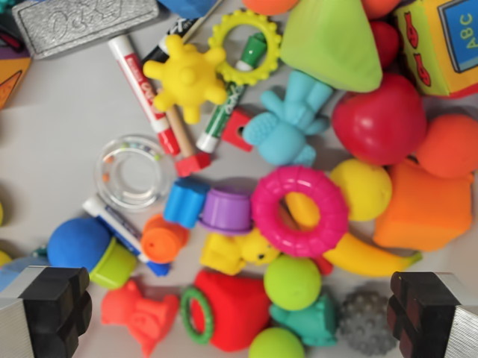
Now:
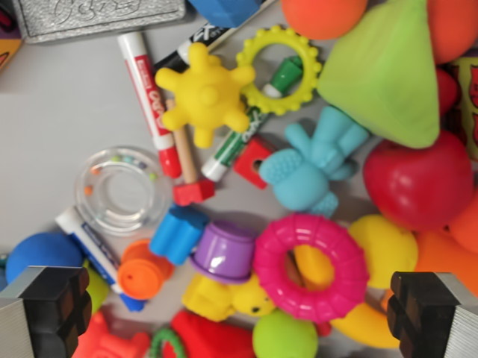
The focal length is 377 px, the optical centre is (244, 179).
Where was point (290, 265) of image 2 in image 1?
[285, 214]
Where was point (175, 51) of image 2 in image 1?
[157, 46]
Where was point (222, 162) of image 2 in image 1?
[213, 135]
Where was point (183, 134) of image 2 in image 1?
[175, 116]
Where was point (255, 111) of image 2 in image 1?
[232, 86]
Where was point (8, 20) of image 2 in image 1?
[17, 43]
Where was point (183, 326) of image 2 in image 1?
[204, 283]
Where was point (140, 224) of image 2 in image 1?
[153, 200]
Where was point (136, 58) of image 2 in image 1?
[125, 57]
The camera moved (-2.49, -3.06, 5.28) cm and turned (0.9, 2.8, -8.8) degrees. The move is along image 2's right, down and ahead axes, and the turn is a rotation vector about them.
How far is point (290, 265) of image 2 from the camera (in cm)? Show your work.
In image 1: (285, 214)
Lens distortion: small
Without the rotation = (285, 214) rotated by (-0.9, -2.8, 8.8) degrees = (260, 224)
Disparity in y = 224 - 265 = -41 px
Pixels from centre = 224 - 179 = 45 px
Depth = (focal length * move down - pixels from centre * move ahead) / disparity = (377 * (-3.06) - 45 * 5.28) / (-41) = (-1153.62 - 237.6) / (-41) = -1391.22 / (-41) = 33.9 cm
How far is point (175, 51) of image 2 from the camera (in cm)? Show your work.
In image 1: (157, 46)
Lens distortion: small
Without the rotation = (157, 46) rotated by (-0.9, -2.8, 8.8) degrees = (159, 38)
Disparity in x = 159 - 175 = -16 px
Pixels from centre = 159 - 244 = -85 px
Depth = (focal length * move right - pixels from centre * move ahead) / disparity = (377 * (-2.49) - (-85) * 5.28) / (-16) = (-938.73 - (-448.8)) / (-16) = -489.93 / (-16) = 30.6 cm
